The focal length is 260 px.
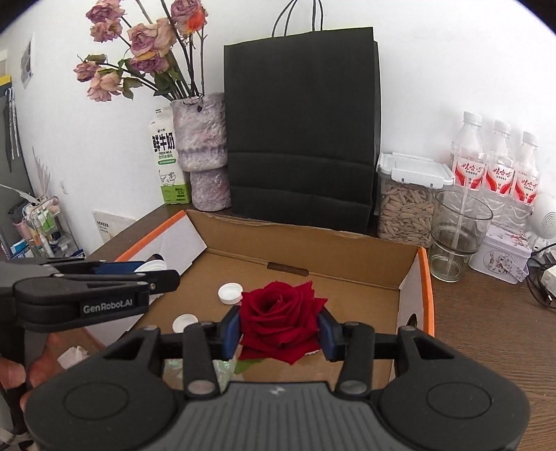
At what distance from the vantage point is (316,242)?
30.8 cm

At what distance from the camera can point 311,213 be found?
1.379 ft

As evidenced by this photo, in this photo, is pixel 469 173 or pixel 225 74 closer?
pixel 469 173

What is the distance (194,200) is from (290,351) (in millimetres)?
480

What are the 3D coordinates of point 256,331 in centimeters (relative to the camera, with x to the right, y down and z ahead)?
(-1.1, 3.9, 12.0)

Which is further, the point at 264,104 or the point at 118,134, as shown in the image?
the point at 118,134

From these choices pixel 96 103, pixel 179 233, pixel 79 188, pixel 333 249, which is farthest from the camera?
pixel 79 188

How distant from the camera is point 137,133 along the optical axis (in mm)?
640

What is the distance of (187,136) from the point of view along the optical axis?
423 mm

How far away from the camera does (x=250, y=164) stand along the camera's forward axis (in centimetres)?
42.2

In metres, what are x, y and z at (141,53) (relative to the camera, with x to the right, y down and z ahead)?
(-0.213, -0.306, 0.268)

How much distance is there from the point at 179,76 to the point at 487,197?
56.2cm

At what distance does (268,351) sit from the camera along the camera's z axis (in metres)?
0.121

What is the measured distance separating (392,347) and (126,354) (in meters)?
0.097

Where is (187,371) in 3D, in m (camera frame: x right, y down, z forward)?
(-0.025, 0.033, 0.062)

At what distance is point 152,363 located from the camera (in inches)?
2.64

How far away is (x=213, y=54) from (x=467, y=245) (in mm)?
576

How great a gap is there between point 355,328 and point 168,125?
549 mm

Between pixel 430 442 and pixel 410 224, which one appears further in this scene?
pixel 410 224

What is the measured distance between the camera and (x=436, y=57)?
0.274 metres

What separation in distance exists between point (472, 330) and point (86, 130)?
4.170ft

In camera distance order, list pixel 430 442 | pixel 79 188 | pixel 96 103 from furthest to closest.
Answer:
pixel 79 188 > pixel 96 103 > pixel 430 442

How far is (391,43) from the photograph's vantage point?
29.5cm
